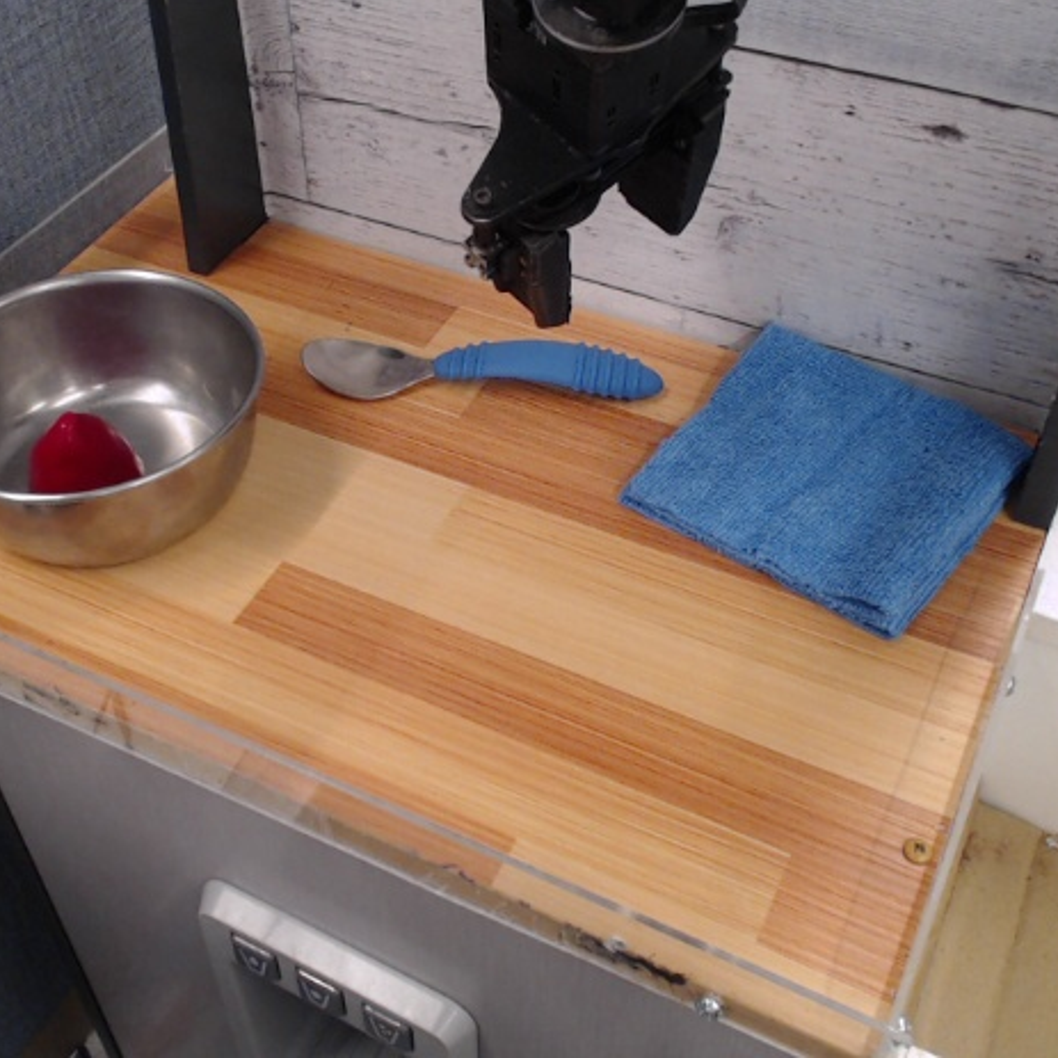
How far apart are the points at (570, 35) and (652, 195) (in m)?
0.111
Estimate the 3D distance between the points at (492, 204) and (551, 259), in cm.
2.8
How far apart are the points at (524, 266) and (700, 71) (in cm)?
7.6
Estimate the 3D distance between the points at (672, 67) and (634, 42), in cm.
5.9
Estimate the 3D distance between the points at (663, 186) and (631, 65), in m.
0.082
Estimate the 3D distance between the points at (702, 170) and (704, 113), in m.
0.023
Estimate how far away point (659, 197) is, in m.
0.453
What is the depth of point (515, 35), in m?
0.378
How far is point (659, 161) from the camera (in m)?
0.439
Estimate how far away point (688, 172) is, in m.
0.430
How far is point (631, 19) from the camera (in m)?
0.345
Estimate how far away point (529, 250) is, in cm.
39.7
